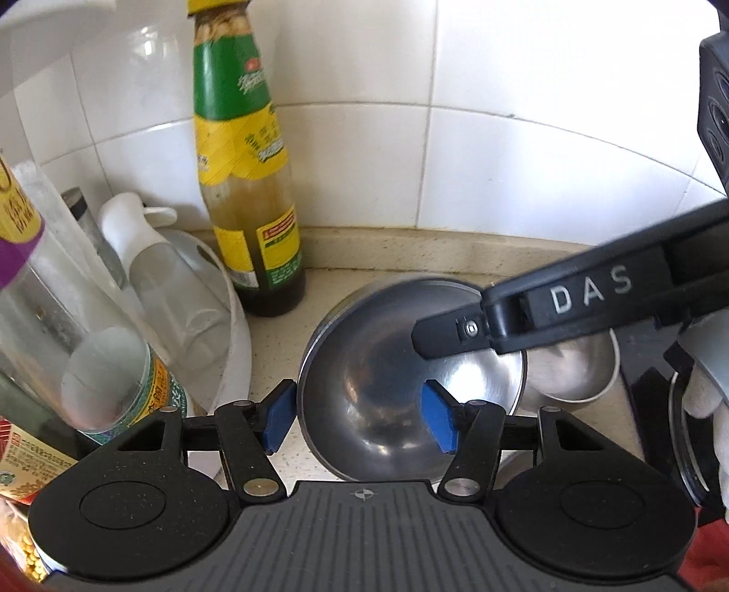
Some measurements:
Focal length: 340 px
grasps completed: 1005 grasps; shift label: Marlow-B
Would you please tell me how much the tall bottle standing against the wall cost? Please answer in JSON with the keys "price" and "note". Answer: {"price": null, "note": "I'm sorry, the photo doesn't show what the bottle cost."}
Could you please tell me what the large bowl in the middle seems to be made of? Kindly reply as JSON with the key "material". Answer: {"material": "metal"}
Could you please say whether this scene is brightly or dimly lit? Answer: Brightly lit
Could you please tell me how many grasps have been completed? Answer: 1005 grasps
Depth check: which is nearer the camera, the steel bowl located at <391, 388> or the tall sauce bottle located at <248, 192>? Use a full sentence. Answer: Between the tall sauce bottle located at <248, 192> and the steel bowl located at <391, 388>, the nearer to the camera turns out to be the steel bowl.
